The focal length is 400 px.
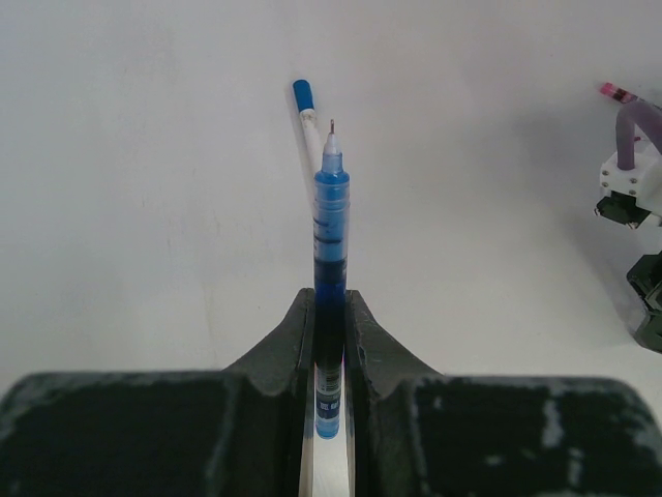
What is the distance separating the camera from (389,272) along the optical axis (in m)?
0.353

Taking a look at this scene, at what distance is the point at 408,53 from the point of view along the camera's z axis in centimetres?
38.6

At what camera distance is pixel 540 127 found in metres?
0.365

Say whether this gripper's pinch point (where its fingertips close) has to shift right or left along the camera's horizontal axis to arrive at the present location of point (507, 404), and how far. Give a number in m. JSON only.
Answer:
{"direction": "right", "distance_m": 0.017}

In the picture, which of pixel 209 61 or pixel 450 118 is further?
pixel 209 61

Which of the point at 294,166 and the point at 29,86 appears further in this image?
the point at 29,86

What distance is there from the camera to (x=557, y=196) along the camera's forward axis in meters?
0.354

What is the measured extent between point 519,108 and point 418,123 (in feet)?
0.310

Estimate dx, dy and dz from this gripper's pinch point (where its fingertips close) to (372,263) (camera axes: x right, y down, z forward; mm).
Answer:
(36, -6, 206)

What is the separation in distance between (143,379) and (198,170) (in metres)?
0.374

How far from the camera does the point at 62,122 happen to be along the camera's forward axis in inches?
15.73

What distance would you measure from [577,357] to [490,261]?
10.5cm

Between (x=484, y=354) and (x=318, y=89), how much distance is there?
0.934 feet

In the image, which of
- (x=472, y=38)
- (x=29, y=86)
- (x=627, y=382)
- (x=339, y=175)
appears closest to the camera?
(x=339, y=175)

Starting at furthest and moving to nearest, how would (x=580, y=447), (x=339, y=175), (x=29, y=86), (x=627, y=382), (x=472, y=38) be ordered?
(x=29, y=86) → (x=472, y=38) → (x=627, y=382) → (x=339, y=175) → (x=580, y=447)

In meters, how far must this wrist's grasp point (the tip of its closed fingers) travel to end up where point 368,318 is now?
0.039

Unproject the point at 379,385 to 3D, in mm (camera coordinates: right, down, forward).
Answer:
(8, 23, 68)

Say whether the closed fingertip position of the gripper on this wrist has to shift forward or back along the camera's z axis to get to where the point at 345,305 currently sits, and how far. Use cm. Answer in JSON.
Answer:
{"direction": "back", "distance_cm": 2.5}

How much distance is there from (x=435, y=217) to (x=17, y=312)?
0.396 meters

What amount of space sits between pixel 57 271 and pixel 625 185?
452 millimetres

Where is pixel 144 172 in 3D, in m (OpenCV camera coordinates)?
(-0.182, -0.074, 0.385)

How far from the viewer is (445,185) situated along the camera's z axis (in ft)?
1.189

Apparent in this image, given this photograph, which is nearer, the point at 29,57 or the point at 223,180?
the point at 223,180

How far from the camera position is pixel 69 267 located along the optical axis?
37.4 centimetres

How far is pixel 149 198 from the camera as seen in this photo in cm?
38.0

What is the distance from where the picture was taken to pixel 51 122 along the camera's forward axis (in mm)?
400

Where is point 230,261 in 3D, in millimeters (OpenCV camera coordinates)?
(-94, 11, 364)
